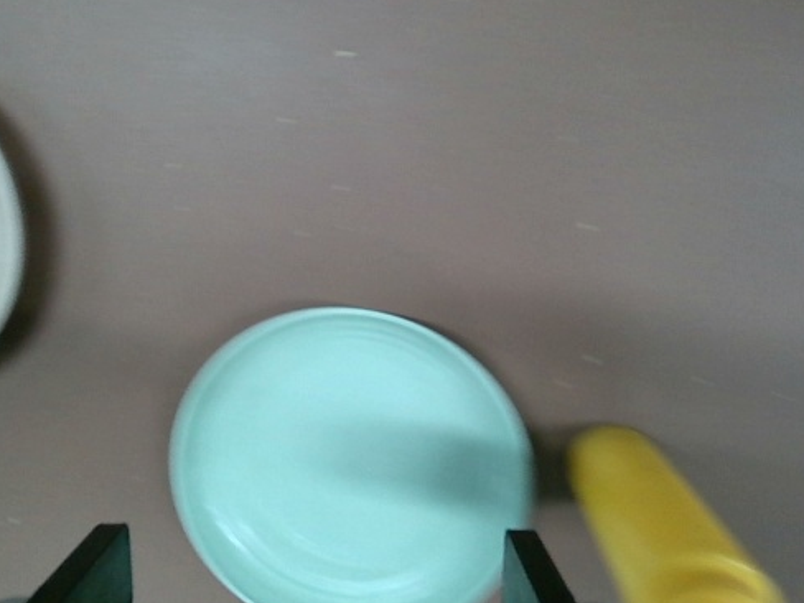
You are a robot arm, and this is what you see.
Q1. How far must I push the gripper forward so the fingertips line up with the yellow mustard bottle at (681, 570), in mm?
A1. 60 mm

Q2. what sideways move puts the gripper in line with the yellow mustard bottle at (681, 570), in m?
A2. 0.126 m to the right

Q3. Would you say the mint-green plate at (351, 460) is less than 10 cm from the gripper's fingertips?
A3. no

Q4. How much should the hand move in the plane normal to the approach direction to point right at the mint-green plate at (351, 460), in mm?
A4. 5 mm to the right, 51 mm down

